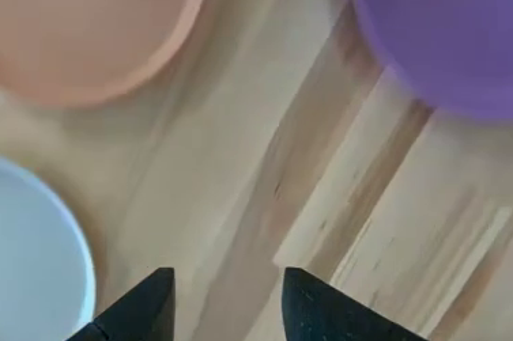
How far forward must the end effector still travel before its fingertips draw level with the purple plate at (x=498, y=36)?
8.5 in
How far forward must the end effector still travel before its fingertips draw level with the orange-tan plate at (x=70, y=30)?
8.8 in
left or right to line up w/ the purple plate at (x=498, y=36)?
right
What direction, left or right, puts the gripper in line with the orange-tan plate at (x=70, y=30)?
left
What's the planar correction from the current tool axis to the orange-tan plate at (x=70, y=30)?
left by 3.7 in; up by 2.7 in
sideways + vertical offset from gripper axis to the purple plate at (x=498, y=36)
right by 7.5 in; up by 2.6 in
